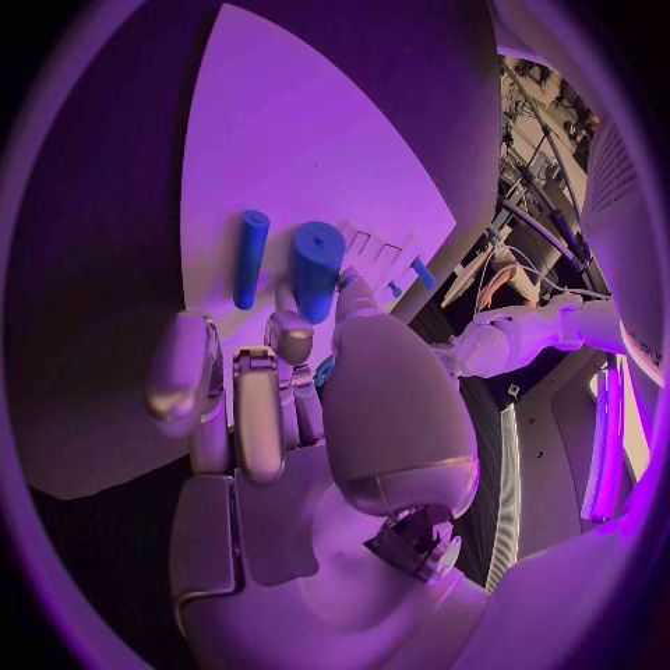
How long is the thin blue peg at (251, 257), as best you can tell, in centimetres? -> It's 5.0 centimeters long.
distance from camera to the thin blue peg at (251, 257), in centimetres? -> The depth is 9.1 centimeters.
